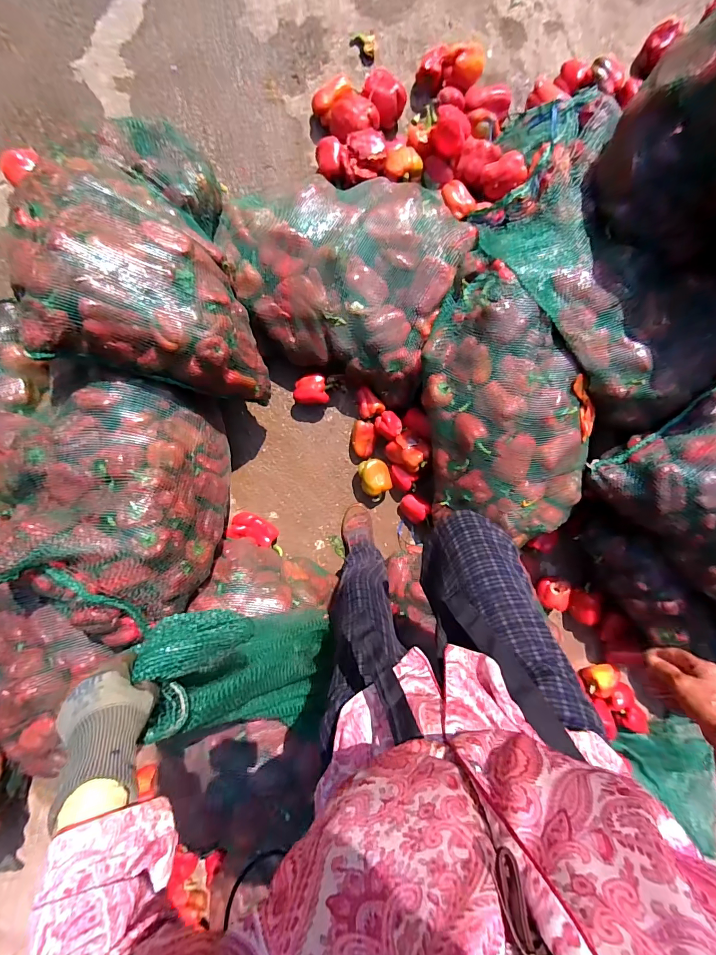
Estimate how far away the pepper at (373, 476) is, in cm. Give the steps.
Opposite edges: (370, 458), (379, 497)
Physical size ≈ 11.6 cm
Apparent size = sqrt((379 - 370)^2 + (497 - 458)^2) = 40 px
Focal length ≈ 400 px
Depth = focal length * physical size / apparent size = 400 * 11.6 / 40 = 116.0 cm
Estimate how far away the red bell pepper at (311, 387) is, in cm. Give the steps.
Opposite edges: (292, 395), (329, 395)
Physical size ≈ 10.3 cm
Apparent size = 329 - 292 = 37 px
Depth = focal length * physical size / apparent size = 400 * 10.3 / 37 = 111.4 cm
